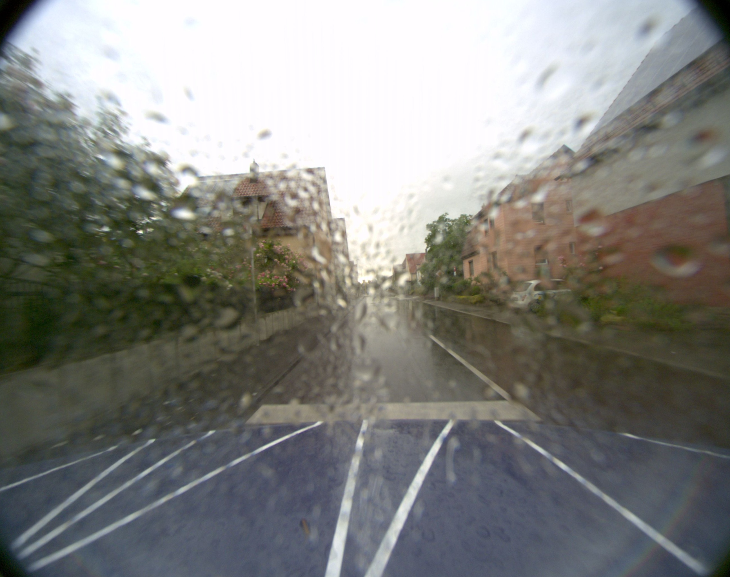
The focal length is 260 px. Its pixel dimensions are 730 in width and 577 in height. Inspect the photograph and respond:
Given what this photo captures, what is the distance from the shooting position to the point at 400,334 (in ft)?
30.8

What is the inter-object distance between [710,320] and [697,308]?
0.39 metres

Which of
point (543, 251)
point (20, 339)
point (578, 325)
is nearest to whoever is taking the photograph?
point (20, 339)

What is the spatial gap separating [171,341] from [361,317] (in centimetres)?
1205

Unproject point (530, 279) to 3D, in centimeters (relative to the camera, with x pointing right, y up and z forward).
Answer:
(1073, 77, 1679)

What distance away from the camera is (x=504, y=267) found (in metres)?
17.3

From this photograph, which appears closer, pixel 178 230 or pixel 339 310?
pixel 178 230

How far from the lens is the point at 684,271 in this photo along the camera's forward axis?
728 centimetres

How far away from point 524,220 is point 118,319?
1981cm

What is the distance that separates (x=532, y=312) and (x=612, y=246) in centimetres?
355

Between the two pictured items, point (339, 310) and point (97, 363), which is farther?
point (339, 310)

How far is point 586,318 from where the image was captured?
8417 mm

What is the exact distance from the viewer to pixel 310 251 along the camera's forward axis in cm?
1465

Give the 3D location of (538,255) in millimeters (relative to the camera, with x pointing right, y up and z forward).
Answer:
(11364, 2357, 16929)

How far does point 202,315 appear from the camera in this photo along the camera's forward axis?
4990mm

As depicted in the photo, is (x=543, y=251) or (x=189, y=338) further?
(x=543, y=251)

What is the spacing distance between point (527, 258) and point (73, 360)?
65.2ft

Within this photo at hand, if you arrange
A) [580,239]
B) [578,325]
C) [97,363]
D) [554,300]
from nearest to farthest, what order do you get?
[97,363]
[578,325]
[580,239]
[554,300]

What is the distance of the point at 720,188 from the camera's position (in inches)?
252

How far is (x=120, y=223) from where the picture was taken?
10.8ft

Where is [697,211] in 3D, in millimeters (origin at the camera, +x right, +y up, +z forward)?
(8892, 2133, 6887)

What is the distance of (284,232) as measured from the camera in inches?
565

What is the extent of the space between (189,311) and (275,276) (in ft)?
18.7
